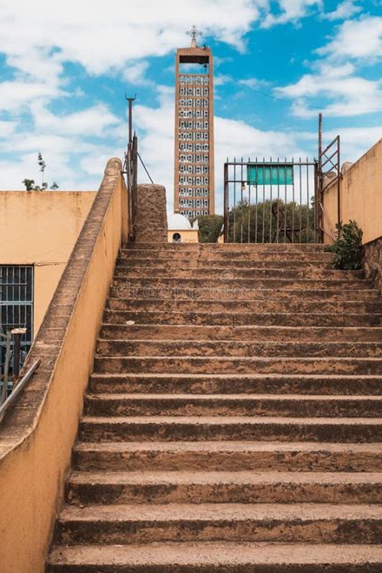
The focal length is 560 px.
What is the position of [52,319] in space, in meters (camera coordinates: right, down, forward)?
(-0.95, 0.23, 3.83)

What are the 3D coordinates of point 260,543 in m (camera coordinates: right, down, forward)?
(0.41, 1.49, 3.23)

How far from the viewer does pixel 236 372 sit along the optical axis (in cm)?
469

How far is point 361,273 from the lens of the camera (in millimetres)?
6522

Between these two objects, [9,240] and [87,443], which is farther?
[9,240]

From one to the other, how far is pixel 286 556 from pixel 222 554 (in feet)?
1.15

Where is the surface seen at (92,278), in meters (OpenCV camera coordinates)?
(-0.83, -0.07, 4.70)

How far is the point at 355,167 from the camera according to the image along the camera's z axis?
7.16 meters

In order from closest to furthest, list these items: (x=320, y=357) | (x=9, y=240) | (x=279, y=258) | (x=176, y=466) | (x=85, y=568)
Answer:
(x=85, y=568), (x=176, y=466), (x=320, y=357), (x=279, y=258), (x=9, y=240)

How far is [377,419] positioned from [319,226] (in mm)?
5113

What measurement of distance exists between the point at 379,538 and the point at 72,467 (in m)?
1.96

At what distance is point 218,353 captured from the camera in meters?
4.93

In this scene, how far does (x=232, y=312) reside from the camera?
5.55 meters

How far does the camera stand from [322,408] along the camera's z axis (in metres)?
4.22

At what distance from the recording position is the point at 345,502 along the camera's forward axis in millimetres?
3503

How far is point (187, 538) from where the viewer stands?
3.25 metres

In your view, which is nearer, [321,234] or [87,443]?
[87,443]

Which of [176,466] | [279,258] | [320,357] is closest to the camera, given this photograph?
[176,466]

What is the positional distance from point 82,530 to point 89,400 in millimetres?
1113

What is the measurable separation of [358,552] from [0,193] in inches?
282

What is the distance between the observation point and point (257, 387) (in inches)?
175

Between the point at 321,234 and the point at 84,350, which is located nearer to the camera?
the point at 84,350

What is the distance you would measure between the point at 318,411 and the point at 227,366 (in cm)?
86
